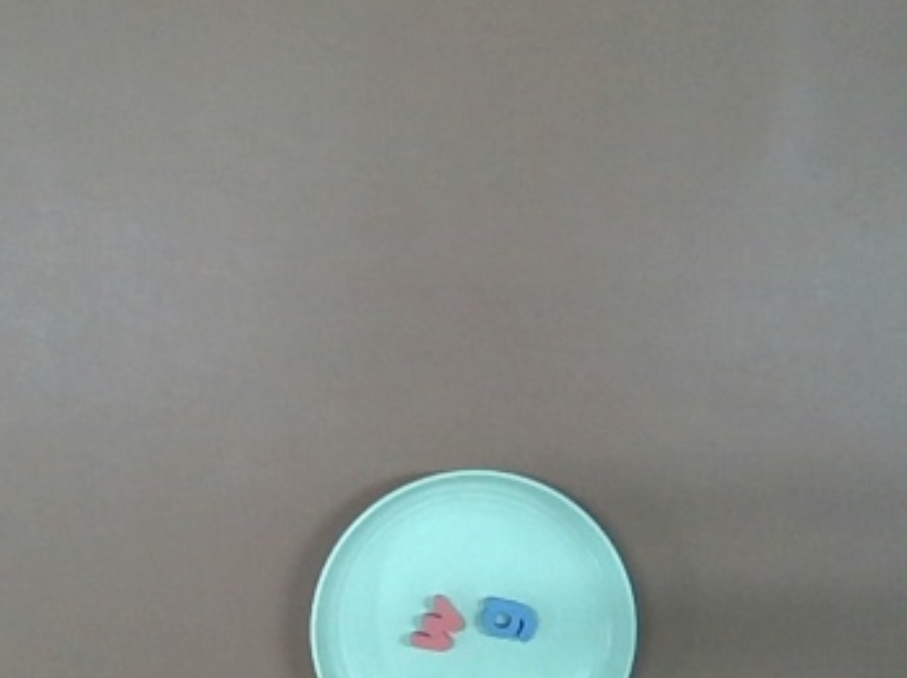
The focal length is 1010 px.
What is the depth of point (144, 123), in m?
0.620
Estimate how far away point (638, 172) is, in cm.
62.5
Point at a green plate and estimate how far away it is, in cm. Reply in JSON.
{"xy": [474, 536], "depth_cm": 63.1}
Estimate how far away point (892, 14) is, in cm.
62.1
